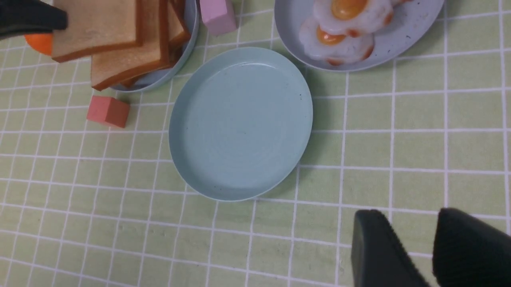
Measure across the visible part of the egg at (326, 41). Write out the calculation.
Real size ≈ 8.7 cm
Opposite edges: (299, 34), (370, 54)
Size in pixels = √((370 − 299)² + (54 − 34)²) = 74 px
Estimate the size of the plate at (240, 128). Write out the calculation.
Real size ≈ 18.5 cm
Opposite edges: (203, 194), (278, 53)
Size in pixels = √((278 − 203)² + (194 − 53)²) = 160 px
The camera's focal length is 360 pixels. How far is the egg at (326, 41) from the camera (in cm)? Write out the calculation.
Depth = focal length × real size / size in pixels = 360 × 8.7 / 74 = 42.3 cm
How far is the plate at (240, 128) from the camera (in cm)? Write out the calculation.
Depth = focal length × real size / size in pixels = 360 × 18.5 / 160 = 41.6 cm
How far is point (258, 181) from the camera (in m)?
0.41
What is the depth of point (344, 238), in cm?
36.0
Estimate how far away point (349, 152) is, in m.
0.38
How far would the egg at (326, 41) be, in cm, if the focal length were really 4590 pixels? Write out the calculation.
Depth = focal length × real size / size in pixels = 4590 × 8.7 / 74 = 539.6 cm
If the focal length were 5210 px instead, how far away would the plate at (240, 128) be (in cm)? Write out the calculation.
Depth = focal length × real size / size in pixels = 5210 × 18.5 / 160 = 602.4 cm
